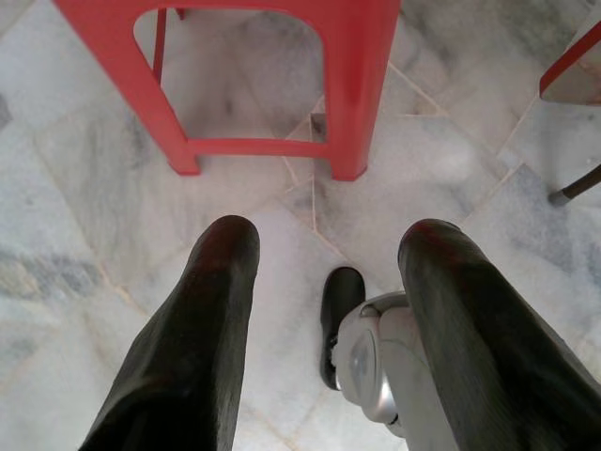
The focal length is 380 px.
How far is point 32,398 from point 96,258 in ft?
0.825

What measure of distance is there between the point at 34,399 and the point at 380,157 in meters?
0.714

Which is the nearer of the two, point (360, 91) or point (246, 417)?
point (360, 91)

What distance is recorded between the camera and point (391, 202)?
658 mm

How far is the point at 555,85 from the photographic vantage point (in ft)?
1.293

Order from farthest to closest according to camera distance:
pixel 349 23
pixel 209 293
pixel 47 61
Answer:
pixel 47 61
pixel 349 23
pixel 209 293

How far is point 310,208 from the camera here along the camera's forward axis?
659 millimetres

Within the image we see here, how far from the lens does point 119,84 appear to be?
38.0 cm

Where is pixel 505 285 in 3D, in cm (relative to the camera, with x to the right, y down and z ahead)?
(3.9, 1.1, 7.3)

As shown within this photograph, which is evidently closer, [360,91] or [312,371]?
[360,91]

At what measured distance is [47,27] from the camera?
2.312ft

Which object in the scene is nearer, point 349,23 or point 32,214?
point 349,23

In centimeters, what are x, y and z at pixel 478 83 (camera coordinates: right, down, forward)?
(32.0, -25.7, 67.8)

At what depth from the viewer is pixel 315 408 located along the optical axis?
62.5 cm

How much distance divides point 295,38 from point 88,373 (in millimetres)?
679

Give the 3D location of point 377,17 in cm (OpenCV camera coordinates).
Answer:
(5.6, -15.3, 27.7)

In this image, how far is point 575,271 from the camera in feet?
2.106

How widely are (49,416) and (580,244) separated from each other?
94.2cm

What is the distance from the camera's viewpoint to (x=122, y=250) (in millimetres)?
656

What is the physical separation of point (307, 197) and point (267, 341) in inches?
9.90

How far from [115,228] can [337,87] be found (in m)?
0.481

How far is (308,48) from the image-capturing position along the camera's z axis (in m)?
0.681

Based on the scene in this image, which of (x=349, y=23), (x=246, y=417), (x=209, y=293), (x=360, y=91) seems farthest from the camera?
(x=246, y=417)
